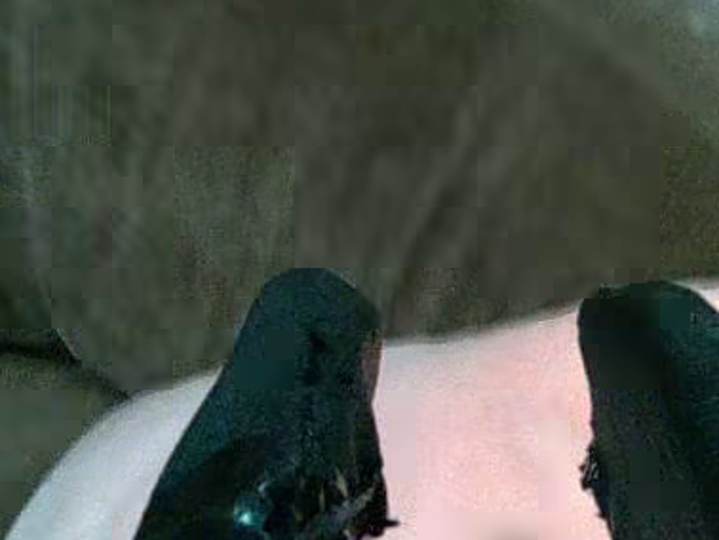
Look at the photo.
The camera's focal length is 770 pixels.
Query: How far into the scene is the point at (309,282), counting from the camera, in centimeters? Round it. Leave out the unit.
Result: 9
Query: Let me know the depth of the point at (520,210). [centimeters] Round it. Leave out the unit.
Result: 28
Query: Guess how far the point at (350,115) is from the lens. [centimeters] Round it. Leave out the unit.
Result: 32
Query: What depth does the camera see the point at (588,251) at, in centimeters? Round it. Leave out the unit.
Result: 27
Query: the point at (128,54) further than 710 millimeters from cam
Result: No.
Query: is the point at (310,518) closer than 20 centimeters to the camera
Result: Yes.
